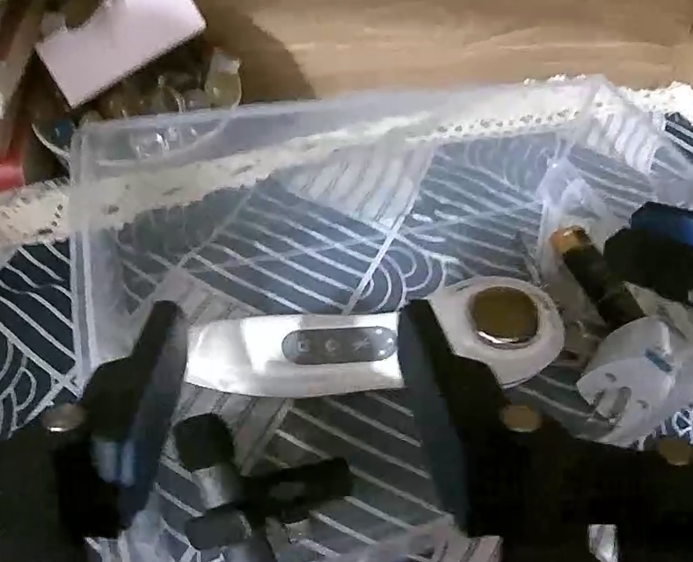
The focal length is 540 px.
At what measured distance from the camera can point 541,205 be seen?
29.3 cm

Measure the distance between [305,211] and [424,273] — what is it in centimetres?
6.5

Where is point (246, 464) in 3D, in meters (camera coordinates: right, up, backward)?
(-0.034, -0.066, -0.184)

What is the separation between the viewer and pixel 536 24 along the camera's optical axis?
34.2 centimetres

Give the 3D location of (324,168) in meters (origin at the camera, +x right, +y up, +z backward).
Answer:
(-0.011, 0.057, -0.270)

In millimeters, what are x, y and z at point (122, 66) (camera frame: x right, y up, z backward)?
(-97, 91, -206)

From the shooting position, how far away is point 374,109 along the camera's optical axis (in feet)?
0.699

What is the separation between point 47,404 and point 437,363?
5.83 inches

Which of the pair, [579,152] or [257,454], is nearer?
[257,454]

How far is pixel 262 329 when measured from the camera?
0.644 feet

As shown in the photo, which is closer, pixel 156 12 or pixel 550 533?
pixel 550 533

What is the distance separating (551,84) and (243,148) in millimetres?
152

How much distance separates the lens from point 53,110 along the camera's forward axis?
0.691 feet

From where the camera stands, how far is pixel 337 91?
1.121ft

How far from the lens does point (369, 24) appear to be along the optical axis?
0.309m

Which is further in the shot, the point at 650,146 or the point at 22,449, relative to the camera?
the point at 650,146

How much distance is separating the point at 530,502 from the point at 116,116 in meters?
0.219

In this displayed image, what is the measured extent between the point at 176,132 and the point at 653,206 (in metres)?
0.179

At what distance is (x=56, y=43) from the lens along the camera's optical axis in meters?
0.190

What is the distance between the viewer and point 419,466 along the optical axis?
0.194 meters

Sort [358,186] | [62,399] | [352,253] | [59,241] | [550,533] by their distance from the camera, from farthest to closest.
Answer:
1. [358,186]
2. [352,253]
3. [59,241]
4. [62,399]
5. [550,533]

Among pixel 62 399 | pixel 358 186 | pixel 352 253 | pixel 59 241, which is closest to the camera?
pixel 62 399

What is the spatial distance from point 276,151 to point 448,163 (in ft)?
0.342
